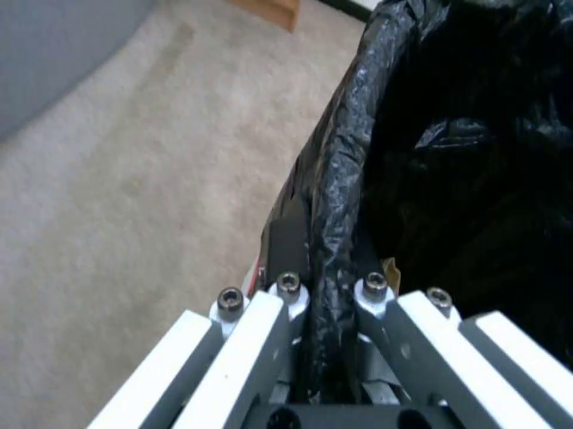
front-most of pixel 108,86, pixel 19,343: pixel 19,343
front-most of pixel 268,43, pixel 19,312: pixel 19,312
front-most of pixel 114,95, pixel 394,43: pixel 394,43
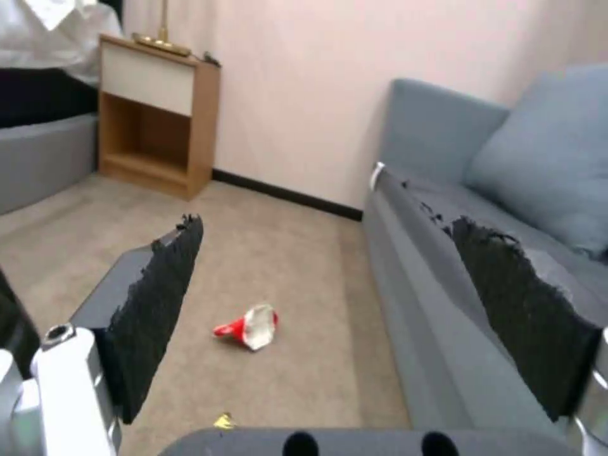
front-most of pixel 569,395, pixel 443,121: pixel 569,395
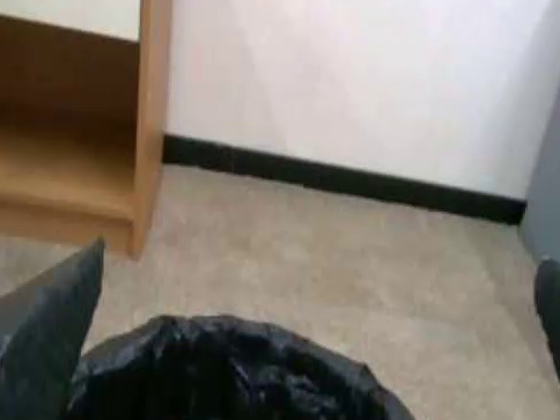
front-most of pixel 101,374, pixel 200,5: pixel 101,374
